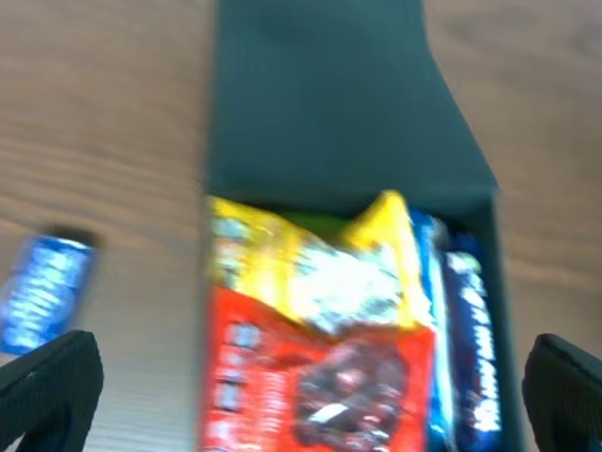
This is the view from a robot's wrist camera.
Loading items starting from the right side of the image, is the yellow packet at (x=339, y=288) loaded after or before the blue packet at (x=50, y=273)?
before
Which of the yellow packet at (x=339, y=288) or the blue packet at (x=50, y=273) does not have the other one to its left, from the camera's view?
the blue packet
